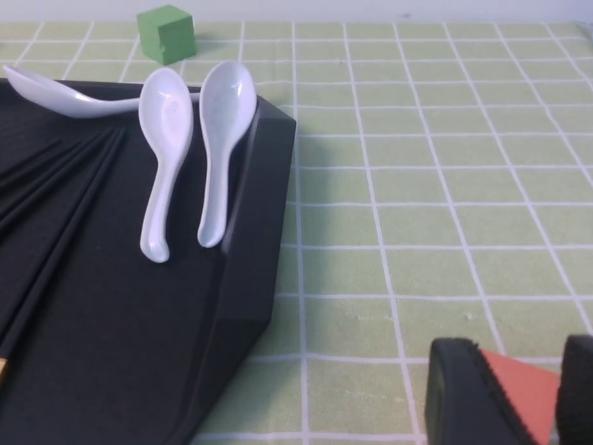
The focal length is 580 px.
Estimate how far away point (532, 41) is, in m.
0.54
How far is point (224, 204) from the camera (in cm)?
36.2
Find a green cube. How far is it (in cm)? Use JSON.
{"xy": [168, 33], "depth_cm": 51.1}
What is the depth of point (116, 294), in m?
0.32
